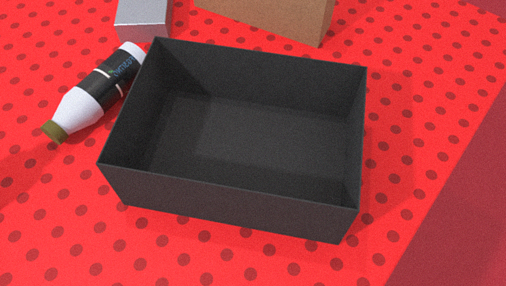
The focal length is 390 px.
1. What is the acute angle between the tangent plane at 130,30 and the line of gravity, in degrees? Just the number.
0
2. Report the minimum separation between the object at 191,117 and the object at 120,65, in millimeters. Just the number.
32
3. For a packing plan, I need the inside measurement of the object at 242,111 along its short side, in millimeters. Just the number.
167
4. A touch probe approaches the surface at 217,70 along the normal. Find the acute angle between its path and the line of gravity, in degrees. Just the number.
90
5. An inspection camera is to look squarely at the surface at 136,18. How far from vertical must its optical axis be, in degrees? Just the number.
0
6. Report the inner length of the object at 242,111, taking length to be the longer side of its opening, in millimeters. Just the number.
237
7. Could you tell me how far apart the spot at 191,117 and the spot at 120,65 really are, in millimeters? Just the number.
108
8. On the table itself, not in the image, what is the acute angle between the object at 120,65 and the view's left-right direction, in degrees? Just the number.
57
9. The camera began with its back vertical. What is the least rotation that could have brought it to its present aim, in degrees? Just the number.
58
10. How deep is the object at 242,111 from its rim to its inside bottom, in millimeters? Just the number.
94
